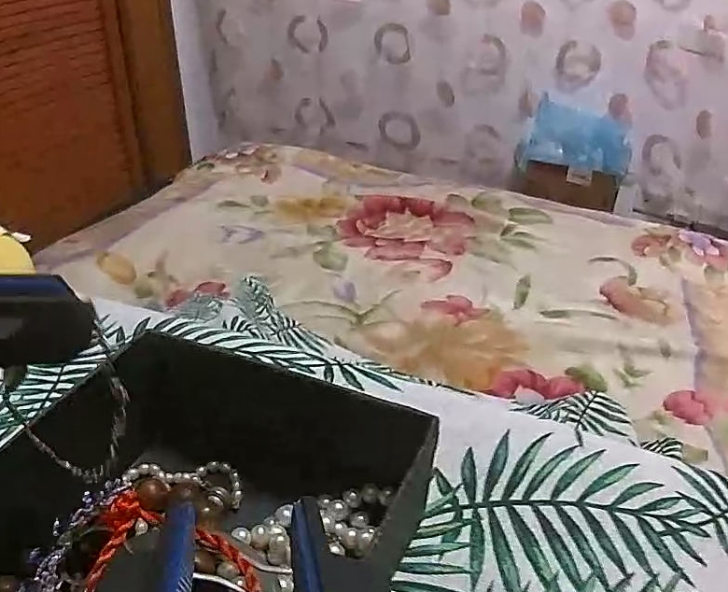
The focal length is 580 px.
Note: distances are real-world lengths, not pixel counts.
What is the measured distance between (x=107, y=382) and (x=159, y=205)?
101.4 cm

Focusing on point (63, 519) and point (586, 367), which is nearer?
point (63, 519)

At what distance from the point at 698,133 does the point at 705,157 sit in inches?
3.21

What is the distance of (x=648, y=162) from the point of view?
175.9 centimetres

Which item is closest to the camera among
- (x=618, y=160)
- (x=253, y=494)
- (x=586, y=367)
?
(x=253, y=494)

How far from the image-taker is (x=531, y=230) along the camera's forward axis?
1141 mm

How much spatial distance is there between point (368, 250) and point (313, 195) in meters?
0.272

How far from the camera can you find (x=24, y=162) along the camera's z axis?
97.2cm

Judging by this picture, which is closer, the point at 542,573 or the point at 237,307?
the point at 542,573

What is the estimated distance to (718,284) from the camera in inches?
39.03

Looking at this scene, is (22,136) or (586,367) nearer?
(586,367)

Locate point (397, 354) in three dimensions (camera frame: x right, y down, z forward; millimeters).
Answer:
(45, 77, 768)

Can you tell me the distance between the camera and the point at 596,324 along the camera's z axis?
86.0 centimetres

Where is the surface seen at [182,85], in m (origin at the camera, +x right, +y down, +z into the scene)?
(-0.678, -0.855, 2.103)

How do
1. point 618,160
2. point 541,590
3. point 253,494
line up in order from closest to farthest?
1. point 541,590
2. point 253,494
3. point 618,160

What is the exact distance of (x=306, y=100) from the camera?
2.092 metres

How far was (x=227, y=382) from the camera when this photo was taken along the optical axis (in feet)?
0.704

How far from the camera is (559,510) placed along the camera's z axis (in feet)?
0.710

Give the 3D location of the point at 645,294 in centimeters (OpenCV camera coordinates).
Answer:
(50.8, -1.8, 94.6)

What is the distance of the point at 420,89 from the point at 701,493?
74.88 inches

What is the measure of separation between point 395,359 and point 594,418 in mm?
275

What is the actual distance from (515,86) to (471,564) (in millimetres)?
1895

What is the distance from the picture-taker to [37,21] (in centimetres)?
92.2
